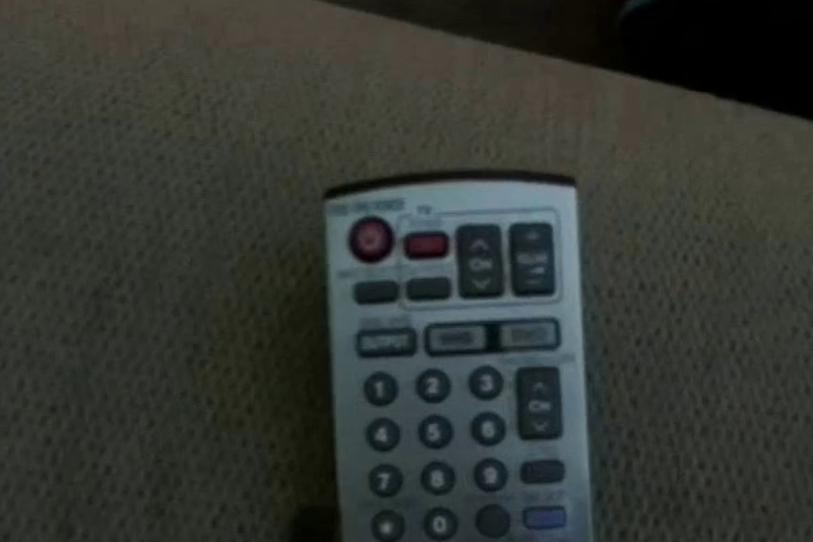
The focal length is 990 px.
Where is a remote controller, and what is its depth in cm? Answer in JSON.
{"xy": [465, 460], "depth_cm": 20.7}
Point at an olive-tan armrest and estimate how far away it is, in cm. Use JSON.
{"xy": [31, 258], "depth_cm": 22.3}
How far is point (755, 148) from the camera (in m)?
0.260
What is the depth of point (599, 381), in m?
0.227
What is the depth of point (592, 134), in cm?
25.6
